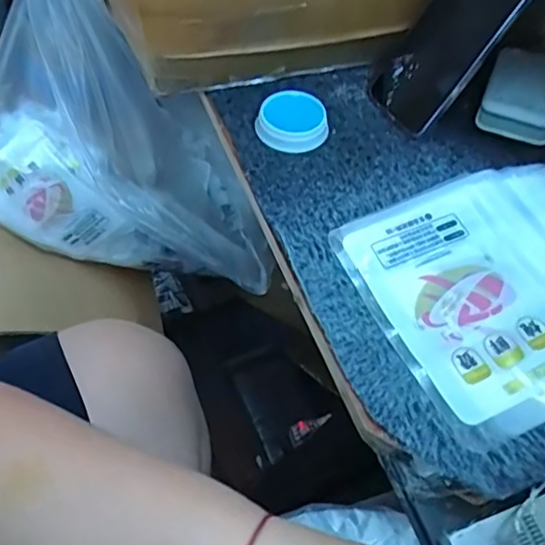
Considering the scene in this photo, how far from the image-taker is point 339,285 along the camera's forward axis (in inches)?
16.52

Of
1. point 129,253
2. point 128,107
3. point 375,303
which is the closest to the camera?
point 375,303

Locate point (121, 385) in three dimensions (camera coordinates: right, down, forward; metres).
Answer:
(-0.123, 0.093, 0.477)

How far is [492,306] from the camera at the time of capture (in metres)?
0.41

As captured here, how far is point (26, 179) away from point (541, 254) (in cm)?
56.5

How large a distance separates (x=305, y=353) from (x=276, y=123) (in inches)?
22.74

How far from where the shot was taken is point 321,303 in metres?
0.41

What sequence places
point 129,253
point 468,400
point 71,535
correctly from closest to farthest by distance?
point 71,535
point 468,400
point 129,253

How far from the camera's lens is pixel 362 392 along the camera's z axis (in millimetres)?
373

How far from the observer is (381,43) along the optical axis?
21.17 inches

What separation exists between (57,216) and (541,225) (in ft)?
1.80

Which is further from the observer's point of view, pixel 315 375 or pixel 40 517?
pixel 315 375

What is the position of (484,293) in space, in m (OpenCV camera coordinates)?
(0.151, 0.015, 0.416)

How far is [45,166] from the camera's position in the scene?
67.7 cm

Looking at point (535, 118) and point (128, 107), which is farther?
point (128, 107)

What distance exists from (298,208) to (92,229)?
0.37 metres

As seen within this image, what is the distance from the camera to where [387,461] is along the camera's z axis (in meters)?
0.37

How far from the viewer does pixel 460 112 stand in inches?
20.74

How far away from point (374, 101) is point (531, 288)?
224 mm

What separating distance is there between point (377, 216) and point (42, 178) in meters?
0.43

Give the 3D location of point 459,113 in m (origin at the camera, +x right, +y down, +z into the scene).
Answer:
(0.169, -0.144, 0.526)

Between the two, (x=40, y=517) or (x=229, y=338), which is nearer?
(x=40, y=517)

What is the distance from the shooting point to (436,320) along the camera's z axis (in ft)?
1.33
